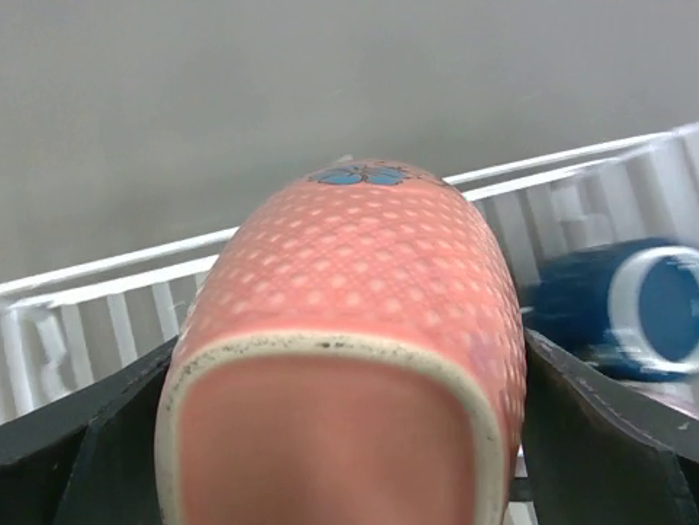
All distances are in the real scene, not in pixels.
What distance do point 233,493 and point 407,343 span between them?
35 millimetres

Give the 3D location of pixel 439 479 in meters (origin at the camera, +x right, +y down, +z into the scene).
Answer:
(0.013, 0.032, 0.083)

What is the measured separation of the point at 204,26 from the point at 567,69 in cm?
29.7

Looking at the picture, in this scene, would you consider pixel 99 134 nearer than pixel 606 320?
No

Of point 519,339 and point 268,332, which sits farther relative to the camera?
point 519,339

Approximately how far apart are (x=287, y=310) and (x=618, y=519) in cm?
6.0

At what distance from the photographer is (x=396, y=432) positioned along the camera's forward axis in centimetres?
8.2

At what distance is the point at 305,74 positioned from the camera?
1.408ft

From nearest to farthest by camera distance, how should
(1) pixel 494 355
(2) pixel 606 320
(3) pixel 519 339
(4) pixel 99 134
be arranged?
(1) pixel 494 355
(3) pixel 519 339
(2) pixel 606 320
(4) pixel 99 134

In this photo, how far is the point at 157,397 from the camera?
0.361 feet

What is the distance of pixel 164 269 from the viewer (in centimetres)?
38.5

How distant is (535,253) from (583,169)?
0.086 metres

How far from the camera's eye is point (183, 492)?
86 millimetres

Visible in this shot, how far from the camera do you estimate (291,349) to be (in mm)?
82

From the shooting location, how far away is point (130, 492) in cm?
10.0

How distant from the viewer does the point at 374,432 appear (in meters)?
0.082

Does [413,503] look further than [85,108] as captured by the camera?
No

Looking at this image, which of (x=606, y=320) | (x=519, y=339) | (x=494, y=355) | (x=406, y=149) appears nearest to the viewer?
(x=494, y=355)

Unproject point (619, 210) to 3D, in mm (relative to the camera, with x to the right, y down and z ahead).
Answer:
(224, -43, 467)

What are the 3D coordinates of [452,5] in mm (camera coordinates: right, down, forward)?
(84, -210, 465)

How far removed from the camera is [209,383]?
83mm

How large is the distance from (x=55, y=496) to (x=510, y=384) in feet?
0.231

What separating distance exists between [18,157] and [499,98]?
35.8 cm
